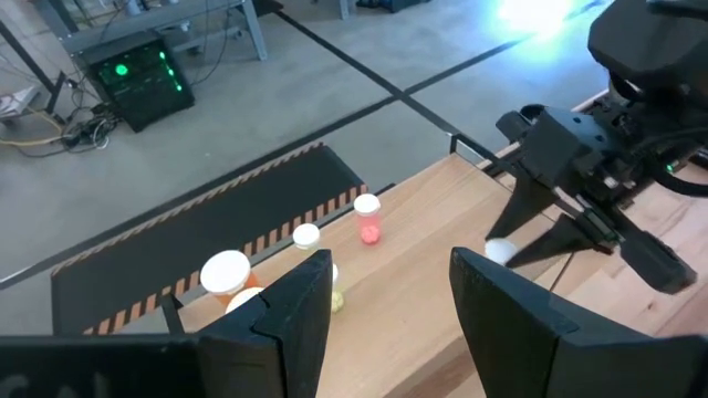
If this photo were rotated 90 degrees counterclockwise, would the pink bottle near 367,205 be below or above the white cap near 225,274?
above
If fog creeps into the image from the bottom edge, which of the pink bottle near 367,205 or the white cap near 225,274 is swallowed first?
the white cap
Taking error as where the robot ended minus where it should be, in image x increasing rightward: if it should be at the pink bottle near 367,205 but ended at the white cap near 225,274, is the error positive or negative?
negative
